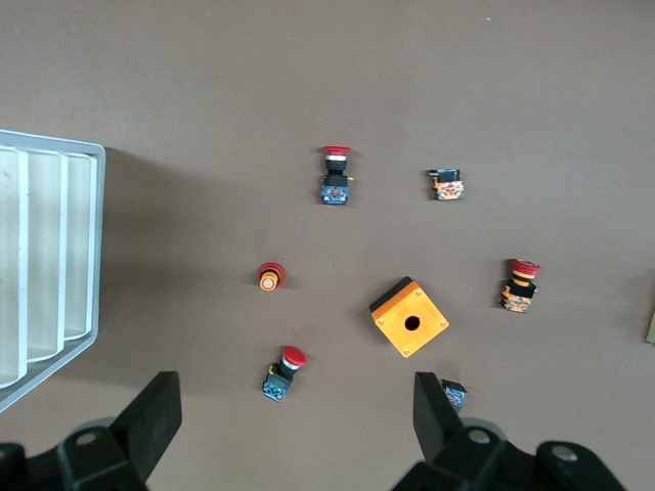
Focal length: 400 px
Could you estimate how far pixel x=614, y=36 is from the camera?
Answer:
54.2 centimeters.
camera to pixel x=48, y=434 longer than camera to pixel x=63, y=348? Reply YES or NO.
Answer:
YES.
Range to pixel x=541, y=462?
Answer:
9.8 centimeters.
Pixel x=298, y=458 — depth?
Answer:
64.1 centimeters.
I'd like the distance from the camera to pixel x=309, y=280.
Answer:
58.6 centimeters.
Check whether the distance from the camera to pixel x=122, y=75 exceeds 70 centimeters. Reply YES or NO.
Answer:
NO.
